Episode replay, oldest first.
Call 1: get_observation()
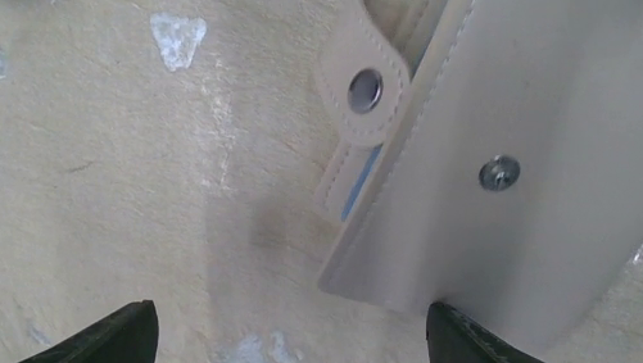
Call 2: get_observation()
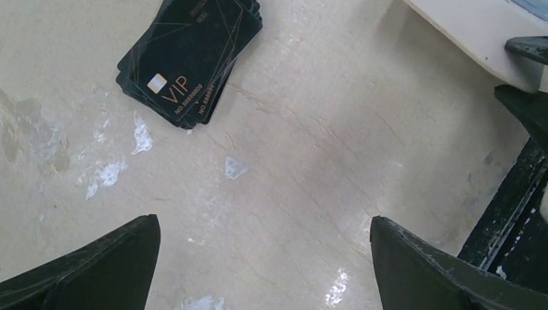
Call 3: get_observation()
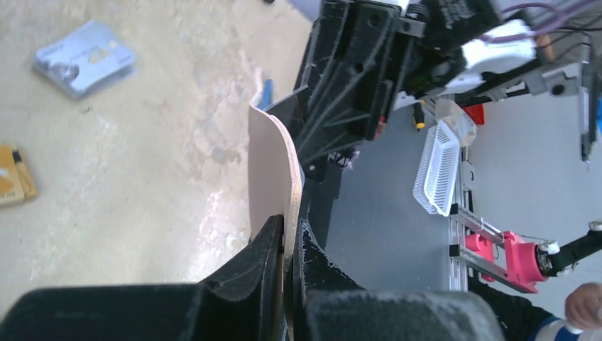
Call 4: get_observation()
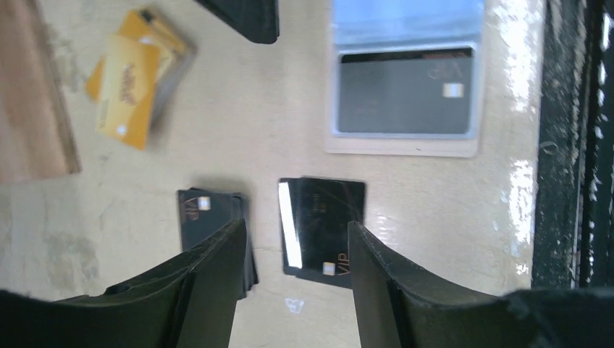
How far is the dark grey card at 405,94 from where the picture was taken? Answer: Roughly 21.6 cm.
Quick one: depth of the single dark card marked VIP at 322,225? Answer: Roughly 25.1 cm.
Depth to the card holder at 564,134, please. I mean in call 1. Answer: Roughly 11.8 cm.
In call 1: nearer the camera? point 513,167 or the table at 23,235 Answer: Point 513,167.
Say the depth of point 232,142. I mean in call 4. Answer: Roughly 26.2 cm.
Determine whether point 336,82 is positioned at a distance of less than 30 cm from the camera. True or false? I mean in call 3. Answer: True.
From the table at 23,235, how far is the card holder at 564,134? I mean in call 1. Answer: Roughly 18.3 cm.
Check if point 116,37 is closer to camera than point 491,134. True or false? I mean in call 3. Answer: True.
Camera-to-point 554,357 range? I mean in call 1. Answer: Roughly 16.5 cm.
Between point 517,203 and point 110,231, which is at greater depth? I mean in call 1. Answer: Point 110,231.
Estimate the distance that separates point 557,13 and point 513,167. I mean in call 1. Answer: Roughly 3.2 cm.
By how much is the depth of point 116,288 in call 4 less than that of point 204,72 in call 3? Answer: 40.5 cm.
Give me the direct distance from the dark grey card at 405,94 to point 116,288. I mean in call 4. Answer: Roughly 20.0 cm.
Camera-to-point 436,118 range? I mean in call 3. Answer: Roughly 88.4 cm.
